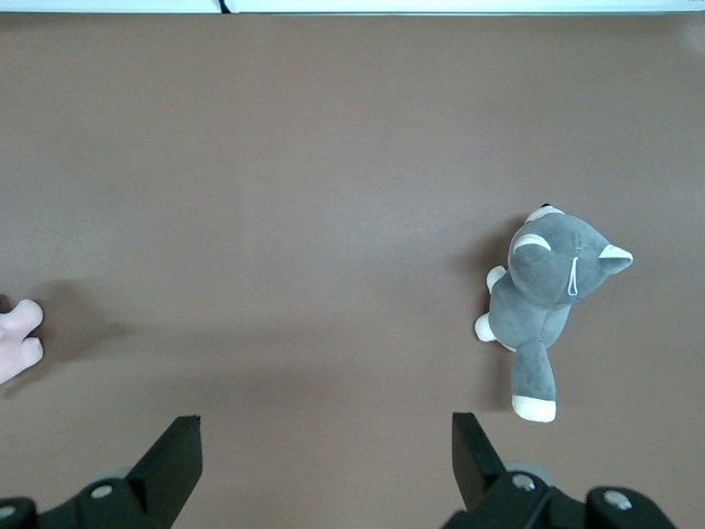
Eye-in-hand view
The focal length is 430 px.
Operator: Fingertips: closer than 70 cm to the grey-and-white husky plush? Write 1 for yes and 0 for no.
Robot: 1
